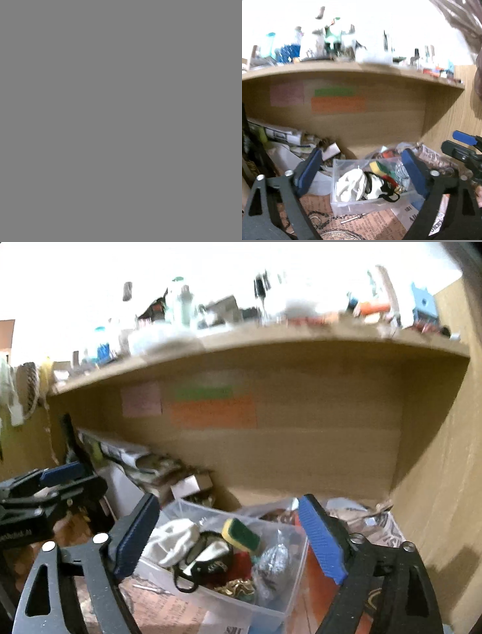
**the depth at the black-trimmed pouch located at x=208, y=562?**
That's 232mm.

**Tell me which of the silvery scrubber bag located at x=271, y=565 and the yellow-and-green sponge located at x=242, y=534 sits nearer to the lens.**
It's the silvery scrubber bag.

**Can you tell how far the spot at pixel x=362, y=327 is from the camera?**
Roughly 138mm from the viewpoint.

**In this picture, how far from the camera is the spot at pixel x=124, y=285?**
It's about 235mm away.

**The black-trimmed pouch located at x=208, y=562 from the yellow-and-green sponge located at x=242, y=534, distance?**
Around 82mm.

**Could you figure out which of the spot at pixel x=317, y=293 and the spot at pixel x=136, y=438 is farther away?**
The farther one is the spot at pixel x=136, y=438.

